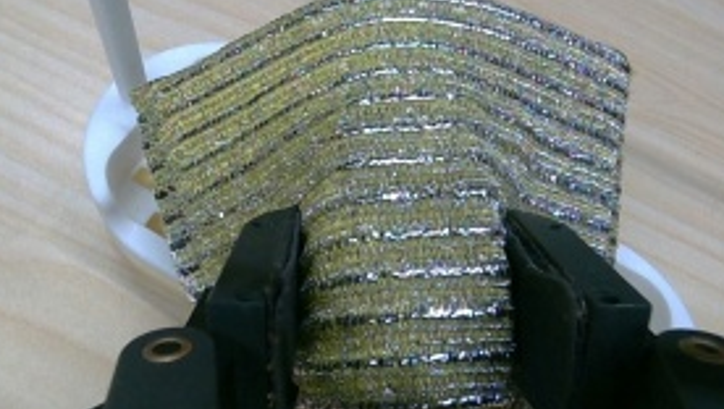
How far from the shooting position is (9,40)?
0.181 m

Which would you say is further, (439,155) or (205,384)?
(439,155)

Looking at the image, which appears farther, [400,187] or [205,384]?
[400,187]

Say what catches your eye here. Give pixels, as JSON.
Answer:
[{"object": "white wire rack", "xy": [119, 155]}]

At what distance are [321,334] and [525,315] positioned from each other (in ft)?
0.102

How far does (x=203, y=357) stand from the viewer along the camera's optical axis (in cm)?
6.6

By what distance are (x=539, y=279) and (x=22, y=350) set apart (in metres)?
0.128

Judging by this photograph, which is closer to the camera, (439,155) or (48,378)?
(439,155)

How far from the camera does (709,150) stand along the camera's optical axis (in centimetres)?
21.1

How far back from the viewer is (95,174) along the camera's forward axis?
0.434 ft

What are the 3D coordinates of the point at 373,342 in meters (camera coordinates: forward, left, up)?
(0.084, -0.002, -0.021)

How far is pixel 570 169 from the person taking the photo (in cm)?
12.0

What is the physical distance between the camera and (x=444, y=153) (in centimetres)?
9.8

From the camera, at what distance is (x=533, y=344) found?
0.084 metres

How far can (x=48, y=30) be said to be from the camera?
0.185 m

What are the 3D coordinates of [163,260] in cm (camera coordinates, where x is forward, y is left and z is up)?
(14.3, 5.0, -1.4)

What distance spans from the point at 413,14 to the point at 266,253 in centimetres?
6.1
